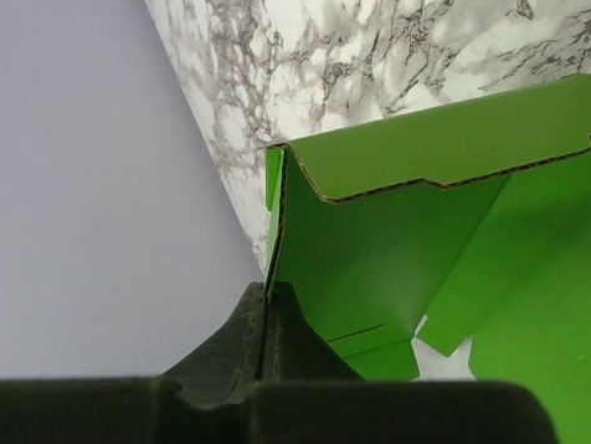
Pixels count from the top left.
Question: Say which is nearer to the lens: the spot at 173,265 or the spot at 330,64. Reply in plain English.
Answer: Between the spot at 173,265 and the spot at 330,64, the lens is nearest to the spot at 330,64.

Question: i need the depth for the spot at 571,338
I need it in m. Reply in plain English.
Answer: From the lens, the spot at 571,338 is about 0.167 m away.

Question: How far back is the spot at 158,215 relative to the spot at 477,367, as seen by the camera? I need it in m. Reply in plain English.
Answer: Along the optical axis, the spot at 158,215 is offset behind the spot at 477,367 by 0.508 m.

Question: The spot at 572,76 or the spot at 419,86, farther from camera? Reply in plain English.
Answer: Of the spot at 572,76 and the spot at 419,86, the one with the larger depth is the spot at 419,86.

